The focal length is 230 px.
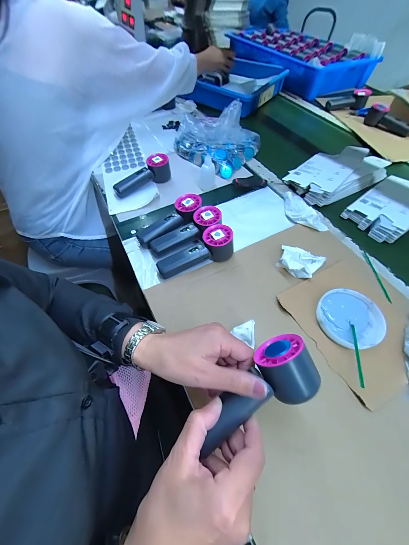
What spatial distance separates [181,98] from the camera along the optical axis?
35.91 inches

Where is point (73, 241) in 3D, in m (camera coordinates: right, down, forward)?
(-0.393, -0.094, 0.702)

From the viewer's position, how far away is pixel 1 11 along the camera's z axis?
49.4 cm

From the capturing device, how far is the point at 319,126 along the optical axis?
85.1 centimetres

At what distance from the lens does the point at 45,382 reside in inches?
7.70

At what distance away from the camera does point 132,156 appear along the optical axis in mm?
704

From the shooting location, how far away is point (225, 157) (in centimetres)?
64.4

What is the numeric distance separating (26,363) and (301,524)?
401 mm

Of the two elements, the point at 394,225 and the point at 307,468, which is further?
the point at 394,225

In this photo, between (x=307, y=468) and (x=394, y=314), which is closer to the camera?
(x=307, y=468)

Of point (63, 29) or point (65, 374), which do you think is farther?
point (63, 29)

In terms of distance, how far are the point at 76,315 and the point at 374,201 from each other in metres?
0.67

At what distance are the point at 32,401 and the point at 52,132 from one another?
655 mm

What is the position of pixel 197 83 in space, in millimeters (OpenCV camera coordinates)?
(-26, -699, 864)

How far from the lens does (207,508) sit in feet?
0.58

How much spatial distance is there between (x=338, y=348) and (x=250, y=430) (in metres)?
0.22

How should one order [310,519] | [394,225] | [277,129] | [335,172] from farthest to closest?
1. [277,129]
2. [335,172]
3. [394,225]
4. [310,519]

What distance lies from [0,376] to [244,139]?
0.74m

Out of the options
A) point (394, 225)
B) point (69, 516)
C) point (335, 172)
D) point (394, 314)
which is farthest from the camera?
point (335, 172)

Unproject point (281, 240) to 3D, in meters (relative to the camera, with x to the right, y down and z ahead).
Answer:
(0.161, -0.068, 0.489)

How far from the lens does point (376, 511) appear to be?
0.961 ft

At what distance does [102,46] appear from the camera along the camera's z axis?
55.2cm

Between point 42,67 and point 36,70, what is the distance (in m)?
0.01
